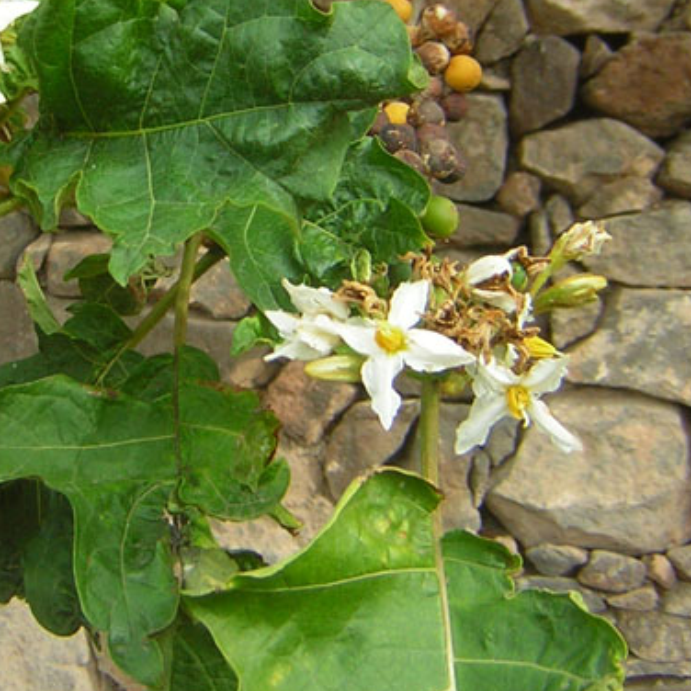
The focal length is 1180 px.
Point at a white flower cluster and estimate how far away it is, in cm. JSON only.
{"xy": [441, 351], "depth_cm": 42.0}
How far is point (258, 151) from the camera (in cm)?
43.2
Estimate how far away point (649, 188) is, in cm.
91.8
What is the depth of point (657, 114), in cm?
90.3
